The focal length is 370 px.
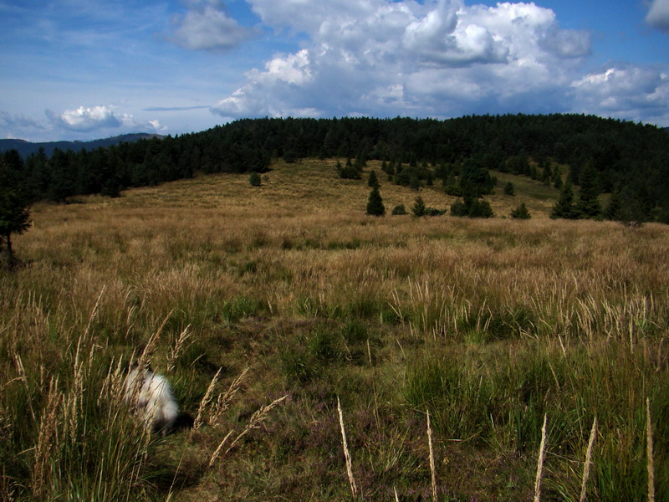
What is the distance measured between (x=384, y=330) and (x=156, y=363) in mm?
2076

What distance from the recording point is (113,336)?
320 cm

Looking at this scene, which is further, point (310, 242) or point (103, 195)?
point (103, 195)

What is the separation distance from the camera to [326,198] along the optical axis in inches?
2046

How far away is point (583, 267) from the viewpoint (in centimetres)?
605

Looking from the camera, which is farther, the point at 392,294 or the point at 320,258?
the point at 320,258

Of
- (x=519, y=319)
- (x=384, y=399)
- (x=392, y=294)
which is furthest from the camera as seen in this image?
(x=392, y=294)

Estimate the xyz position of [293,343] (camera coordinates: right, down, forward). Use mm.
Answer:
(-365, 830, 3356)

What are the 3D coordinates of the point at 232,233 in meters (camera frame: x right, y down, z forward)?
(-3.12, -0.53, 11.43)

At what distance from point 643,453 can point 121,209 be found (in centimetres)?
3239

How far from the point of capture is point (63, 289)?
4.00m

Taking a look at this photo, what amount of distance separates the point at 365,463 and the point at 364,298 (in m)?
2.51

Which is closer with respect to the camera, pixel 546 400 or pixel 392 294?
pixel 546 400

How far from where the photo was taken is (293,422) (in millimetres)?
2250

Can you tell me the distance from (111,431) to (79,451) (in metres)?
0.17

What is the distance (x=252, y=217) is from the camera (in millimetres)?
20834

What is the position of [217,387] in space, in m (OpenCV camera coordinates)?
(-0.84, 0.98, 2.69)

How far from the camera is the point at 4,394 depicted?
1992 mm

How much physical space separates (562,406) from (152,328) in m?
3.09

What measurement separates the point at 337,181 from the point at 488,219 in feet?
161

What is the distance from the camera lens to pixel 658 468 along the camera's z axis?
1502mm

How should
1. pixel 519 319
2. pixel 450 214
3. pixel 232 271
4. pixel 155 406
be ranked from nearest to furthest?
pixel 155 406 < pixel 519 319 < pixel 232 271 < pixel 450 214

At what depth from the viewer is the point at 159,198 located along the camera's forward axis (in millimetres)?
46583
